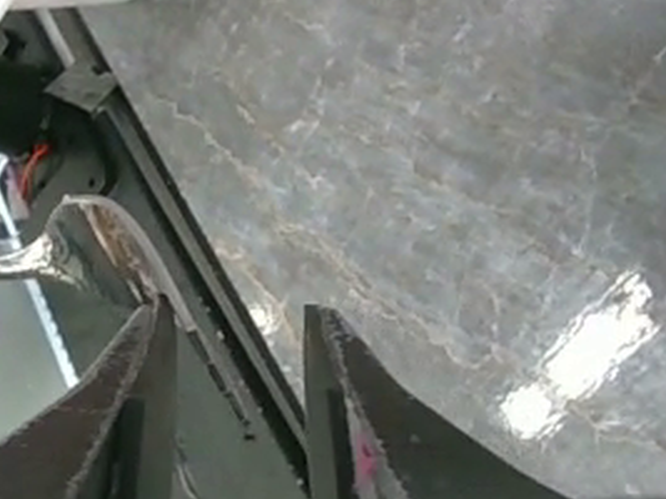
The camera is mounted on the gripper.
Q: In this picture, how far from the camera is the point at 265,450?
A: 19 inches
Q: For this image, determine the depth of the point at 402,392.
A: 4 inches
Q: Give an estimate of the distance between the point at 402,392 and the point at 278,46.
A: 16 inches
Q: Does the point at 355,300 lie farther from the camera than the point at 158,477?
A: yes
Q: Distance, the point at 158,477 to the point at 310,238?
A: 14 inches
